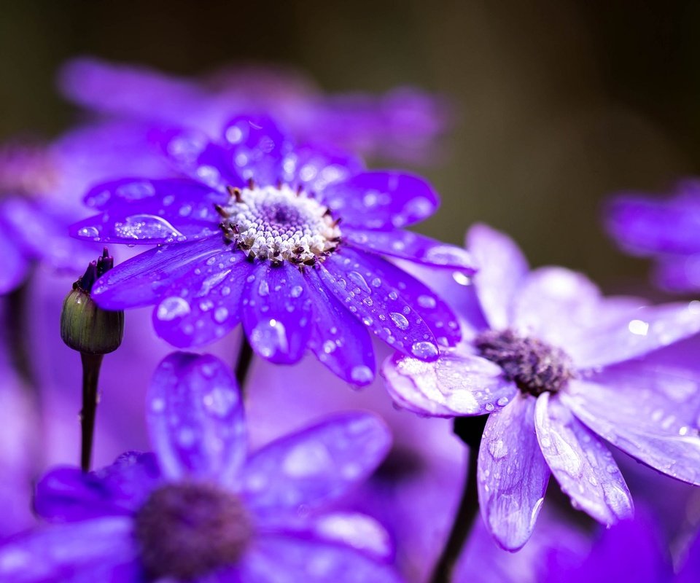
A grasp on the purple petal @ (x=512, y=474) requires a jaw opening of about 0.007 m.
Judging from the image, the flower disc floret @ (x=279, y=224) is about 0.014 m long.
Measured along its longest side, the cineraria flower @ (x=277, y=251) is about 0.041 m.
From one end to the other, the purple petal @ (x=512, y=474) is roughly 0.015 m.
